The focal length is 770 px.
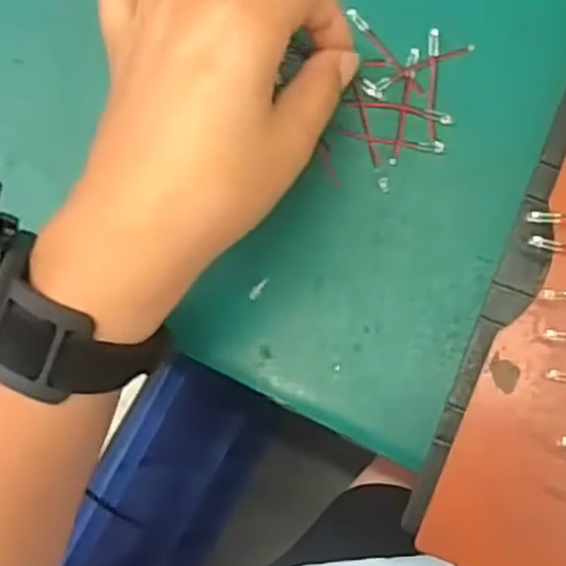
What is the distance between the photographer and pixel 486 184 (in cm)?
32.9

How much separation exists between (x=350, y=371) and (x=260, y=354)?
0.132ft

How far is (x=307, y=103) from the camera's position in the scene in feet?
1.01

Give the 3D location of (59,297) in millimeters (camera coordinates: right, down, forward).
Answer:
(-72, 6, 273)

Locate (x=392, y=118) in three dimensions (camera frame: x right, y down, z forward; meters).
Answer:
(0.048, -0.070, 0.343)

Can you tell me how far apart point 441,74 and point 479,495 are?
18.1 cm

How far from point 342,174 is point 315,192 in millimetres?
14

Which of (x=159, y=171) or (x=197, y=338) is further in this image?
(x=197, y=338)

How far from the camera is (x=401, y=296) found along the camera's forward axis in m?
0.33

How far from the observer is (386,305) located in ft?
1.09

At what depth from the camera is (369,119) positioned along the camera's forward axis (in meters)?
0.34

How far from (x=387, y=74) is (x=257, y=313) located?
11.7cm

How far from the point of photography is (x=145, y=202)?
27.5cm

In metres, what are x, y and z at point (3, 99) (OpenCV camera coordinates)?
(-0.118, -0.077, 0.375)

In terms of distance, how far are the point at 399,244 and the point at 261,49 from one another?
0.10 meters

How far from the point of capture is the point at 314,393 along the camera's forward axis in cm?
33.1

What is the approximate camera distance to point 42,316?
0.27 meters

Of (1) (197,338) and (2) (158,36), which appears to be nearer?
(2) (158,36)

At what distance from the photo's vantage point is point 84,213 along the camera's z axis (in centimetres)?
28.3

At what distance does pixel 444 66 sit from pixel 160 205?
146 mm

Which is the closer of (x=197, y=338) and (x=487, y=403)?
(x=487, y=403)
